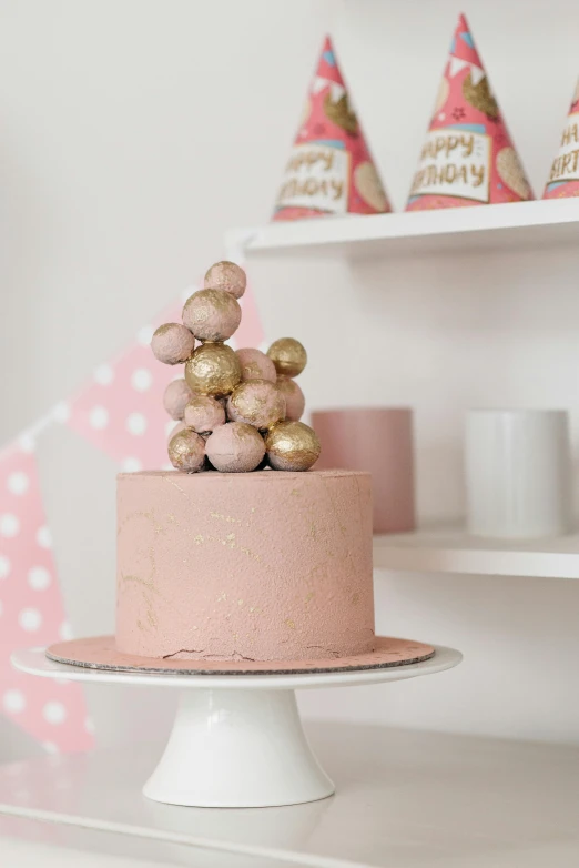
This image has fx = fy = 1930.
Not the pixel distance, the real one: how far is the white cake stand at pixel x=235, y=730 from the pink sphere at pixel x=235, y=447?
19.6cm
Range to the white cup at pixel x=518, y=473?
147.4cm
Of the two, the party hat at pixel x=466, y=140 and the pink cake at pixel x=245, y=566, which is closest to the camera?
the pink cake
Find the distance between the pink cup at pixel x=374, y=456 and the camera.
152.9cm
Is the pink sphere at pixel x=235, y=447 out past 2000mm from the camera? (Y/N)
N
